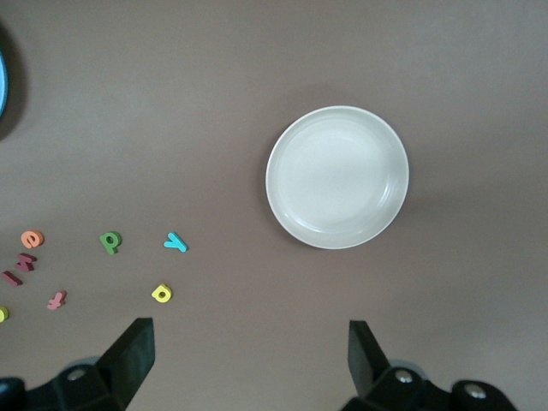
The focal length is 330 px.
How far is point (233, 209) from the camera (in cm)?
48.5
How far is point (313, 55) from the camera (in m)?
0.441
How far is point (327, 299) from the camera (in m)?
0.522
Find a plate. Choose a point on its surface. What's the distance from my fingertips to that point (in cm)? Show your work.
Where the fingertips would meet: at (254, 327), depth ≈ 16.4 cm
Plate: at (337, 169), depth ≈ 47.1 cm
Ahead = object depth - fingertip depth = 47.1 - 16.4 = 30.7 cm
Right of the fingertips ≈ 9.8 cm
Down from the fingertips ≈ -11.3 cm
Distance = √(ahead² + right² + down²) = √(30.7² + 9.8² + (-11.3)²) = 34.1 cm
